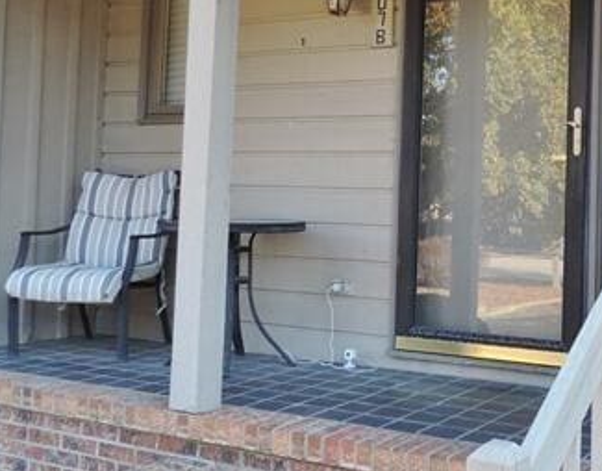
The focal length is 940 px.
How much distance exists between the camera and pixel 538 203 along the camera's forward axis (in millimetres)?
3884

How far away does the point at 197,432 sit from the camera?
3.25 meters

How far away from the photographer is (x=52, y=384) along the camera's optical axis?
3.78 meters

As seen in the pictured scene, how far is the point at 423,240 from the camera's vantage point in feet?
13.7

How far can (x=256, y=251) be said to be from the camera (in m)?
4.68

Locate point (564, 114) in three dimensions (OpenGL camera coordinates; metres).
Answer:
(1.09, 0.50, -3.79)

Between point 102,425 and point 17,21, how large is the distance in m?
2.24

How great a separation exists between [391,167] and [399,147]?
10cm

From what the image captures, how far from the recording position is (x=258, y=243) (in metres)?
4.67

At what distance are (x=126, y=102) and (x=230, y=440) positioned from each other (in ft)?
8.43

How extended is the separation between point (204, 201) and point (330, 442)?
0.93 m

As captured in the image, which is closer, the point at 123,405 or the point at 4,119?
the point at 123,405

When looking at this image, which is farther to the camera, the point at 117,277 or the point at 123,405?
the point at 117,277

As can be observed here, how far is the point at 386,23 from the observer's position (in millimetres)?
4209

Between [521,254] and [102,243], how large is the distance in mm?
2073

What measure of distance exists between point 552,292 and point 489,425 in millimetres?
884

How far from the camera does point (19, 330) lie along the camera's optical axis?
15.9 feet

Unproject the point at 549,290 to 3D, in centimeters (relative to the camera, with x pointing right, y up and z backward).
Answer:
(104, -23, -386)

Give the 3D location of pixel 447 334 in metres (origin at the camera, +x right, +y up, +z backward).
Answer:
(0.64, -0.43, -4.10)

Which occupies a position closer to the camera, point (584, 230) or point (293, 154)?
point (584, 230)

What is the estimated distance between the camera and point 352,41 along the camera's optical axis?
4.34 meters
